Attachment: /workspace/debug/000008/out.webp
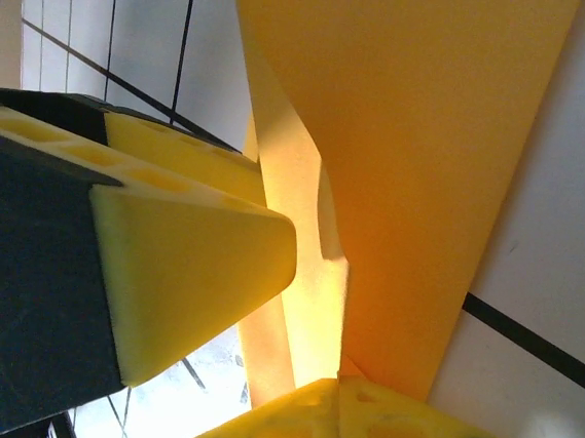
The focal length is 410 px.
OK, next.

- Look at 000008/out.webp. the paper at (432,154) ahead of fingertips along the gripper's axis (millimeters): 23
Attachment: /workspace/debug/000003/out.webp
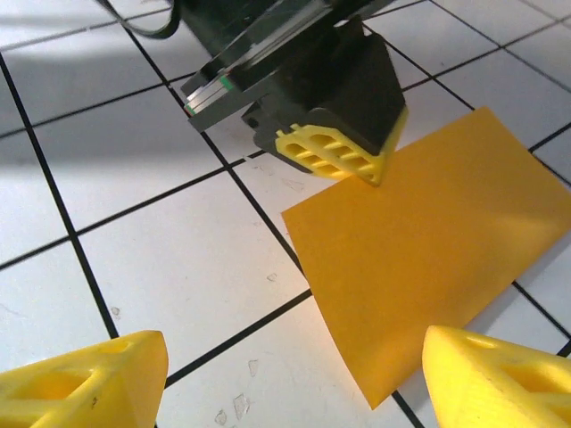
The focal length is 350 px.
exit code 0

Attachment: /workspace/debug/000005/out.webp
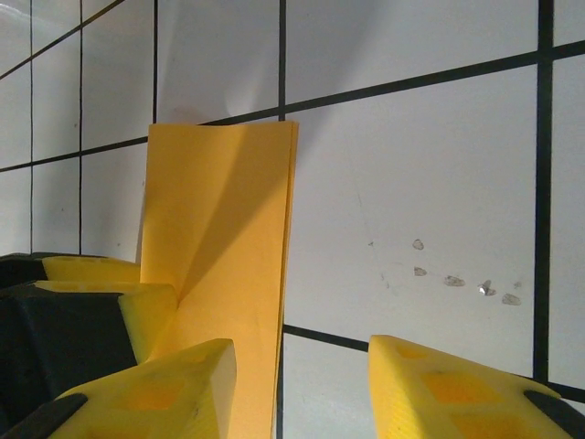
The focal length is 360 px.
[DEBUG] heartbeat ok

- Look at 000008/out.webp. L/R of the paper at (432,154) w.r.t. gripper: right
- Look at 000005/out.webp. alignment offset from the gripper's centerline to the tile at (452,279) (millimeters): right by 53 and up by 0
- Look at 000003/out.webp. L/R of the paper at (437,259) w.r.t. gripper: right
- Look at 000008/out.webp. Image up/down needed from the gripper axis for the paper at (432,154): up
